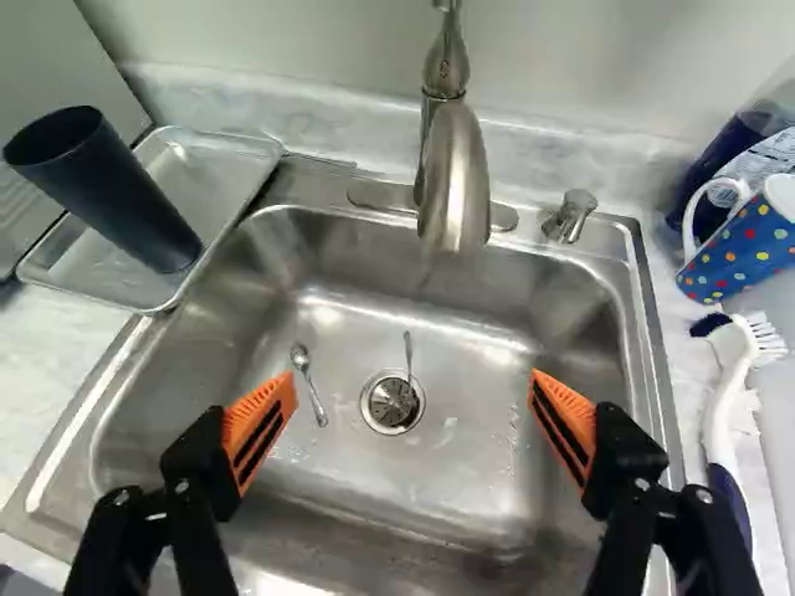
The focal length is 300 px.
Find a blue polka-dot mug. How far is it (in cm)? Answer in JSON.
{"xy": [747, 242], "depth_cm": 29.7}
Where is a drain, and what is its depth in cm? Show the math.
Location: (393, 404)
Edges: (369, 425), (416, 378)
Size in the image = √((416 - 369)² + (425 - 378)²) = 66 px
Real size ≈ 11.3 cm
Depth = focal length · real size / size in the image = 300 · 11.3 / 66 = 51.4 cm
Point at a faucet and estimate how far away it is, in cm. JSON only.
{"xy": [564, 224], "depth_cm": 40.3}
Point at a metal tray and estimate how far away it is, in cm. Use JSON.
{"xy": [211, 174], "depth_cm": 47.7}
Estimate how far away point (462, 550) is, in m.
0.41
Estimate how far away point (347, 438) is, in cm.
49.6
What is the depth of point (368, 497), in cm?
45.3
